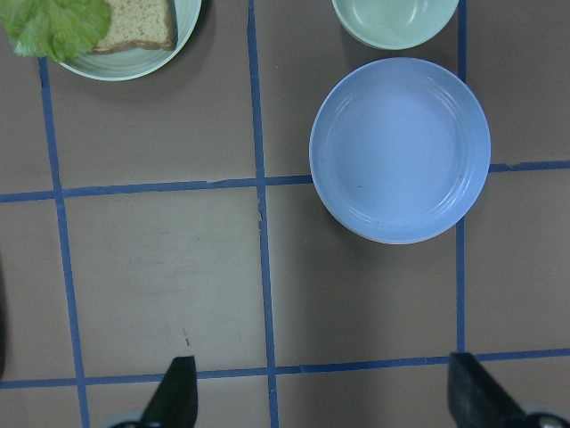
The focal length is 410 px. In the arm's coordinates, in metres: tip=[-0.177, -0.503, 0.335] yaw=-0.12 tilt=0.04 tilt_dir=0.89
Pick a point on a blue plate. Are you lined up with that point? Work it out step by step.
Blue plate: at (401, 144)
Going straight down, the gripper lands at: (293, 240)
Error right in the image ~ 0.129 m
Error up in the image ~ 0.111 m
Image right, in the arm's axes = (cos(yaw), sin(yaw)) = (cos(-0.12), sin(-0.12)) = (0.993, -0.120)
Image up, in the arm's axes = (-sin(yaw), cos(yaw)) = (0.120, 0.993)
Move = error right * image right + error up * image up = 0.129 * (0.993, -0.120) + 0.111 * (0.120, 0.993) = (0.141, 0.095) m
Target = tip + move = (-0.177, -0.503) + (0.141, 0.095) = (-0.036, -0.408) m
Distance to move = sqrt(0.141**2 + 0.095**2) = 0.170 m
Lined up (within 0.02 m)? 0.170 >= 0.02, so no
